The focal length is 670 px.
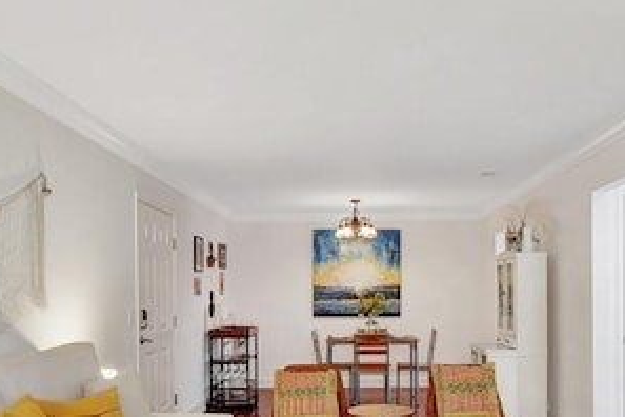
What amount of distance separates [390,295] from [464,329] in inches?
41.5

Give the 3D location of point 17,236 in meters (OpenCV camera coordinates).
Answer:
(-1.44, 0.15, 3.29)

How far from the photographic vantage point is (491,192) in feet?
23.1

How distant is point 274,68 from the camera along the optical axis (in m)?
3.17

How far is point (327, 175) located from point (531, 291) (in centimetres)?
205

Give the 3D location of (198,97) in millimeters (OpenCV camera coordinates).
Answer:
(-601, -576, 3644)

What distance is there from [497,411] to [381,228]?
16.1ft

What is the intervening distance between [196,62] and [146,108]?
886mm

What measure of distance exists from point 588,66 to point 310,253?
5.86 metres

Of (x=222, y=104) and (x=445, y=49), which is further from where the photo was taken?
(x=222, y=104)

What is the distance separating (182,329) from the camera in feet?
20.8

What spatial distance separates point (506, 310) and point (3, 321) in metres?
4.42

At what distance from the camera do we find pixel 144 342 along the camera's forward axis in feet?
16.9

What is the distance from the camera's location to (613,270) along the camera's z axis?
15.8ft

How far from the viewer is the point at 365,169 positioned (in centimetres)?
573

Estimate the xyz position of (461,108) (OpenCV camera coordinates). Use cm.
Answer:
(86, -56, 387)

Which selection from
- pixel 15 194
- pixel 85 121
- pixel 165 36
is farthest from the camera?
pixel 85 121

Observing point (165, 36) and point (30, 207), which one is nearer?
point (165, 36)

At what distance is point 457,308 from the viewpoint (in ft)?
28.1

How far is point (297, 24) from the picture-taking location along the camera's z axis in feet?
8.76

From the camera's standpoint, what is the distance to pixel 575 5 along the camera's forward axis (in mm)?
2503

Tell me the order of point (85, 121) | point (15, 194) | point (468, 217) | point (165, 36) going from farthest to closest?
point (468, 217) → point (85, 121) → point (15, 194) → point (165, 36)
